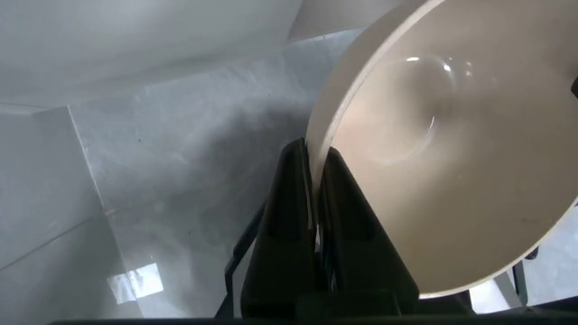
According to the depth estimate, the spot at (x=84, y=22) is 19.6 cm from the camera.
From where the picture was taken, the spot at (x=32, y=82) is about 30.6 cm away.
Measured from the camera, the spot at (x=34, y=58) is 23.7 cm away.
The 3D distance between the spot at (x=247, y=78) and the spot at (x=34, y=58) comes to 42.2 cm.
